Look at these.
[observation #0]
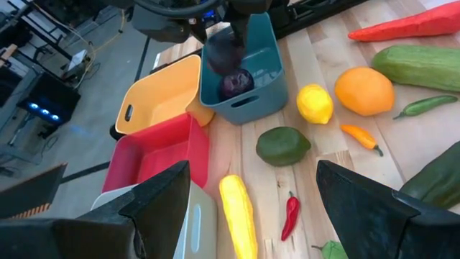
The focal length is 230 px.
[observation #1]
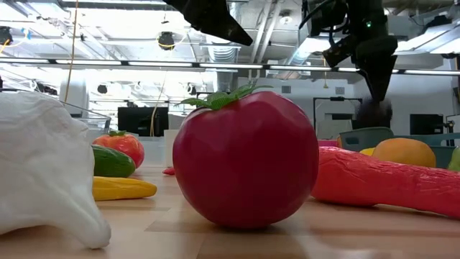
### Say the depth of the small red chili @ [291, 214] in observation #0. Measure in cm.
Roughly 29.3 centimeters.

